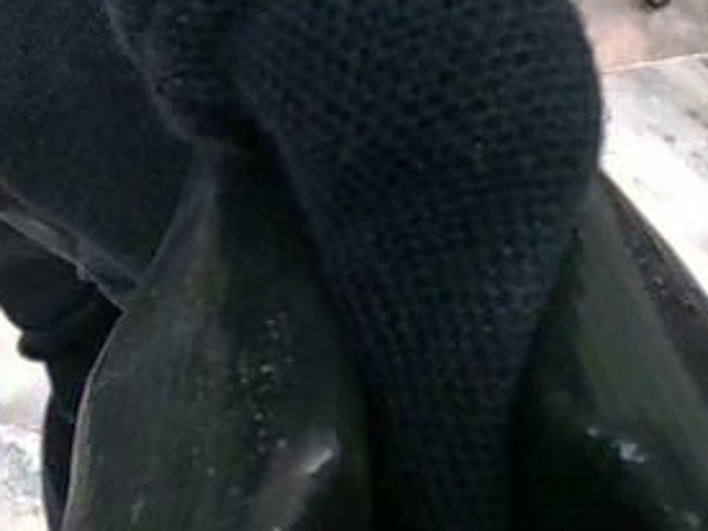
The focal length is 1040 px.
Pick the nearer of point (62, 206) and point (445, 80).
Answer:
Pretty sure it's point (445, 80).
how far is point (339, 309) from point (573, 11) in real life
Answer in mm.
Answer:
Just about 23 millimetres.
please estimate depth for point (339, 309)
Answer in mm.
Answer:
62 millimetres, roughly.
i need the depth for point (573, 11)
Answer in mm.
Answer:
I'd estimate 63 millimetres.
For this image, determine the depth of point (455, 273). Answer in mm.
Answer:
The depth is 61 millimetres.
Estimate the camera's range to point (270, 244). Answer in mm.
Answer:
Looks like 63 millimetres.
What depth does the camera see point (547, 283) at in mm?
Answer:
I'd say 62 millimetres.
Based on this photo, what's the distance between point (62, 206) and point (455, 273) in mm?
Answer:
Around 73 millimetres, point to point.
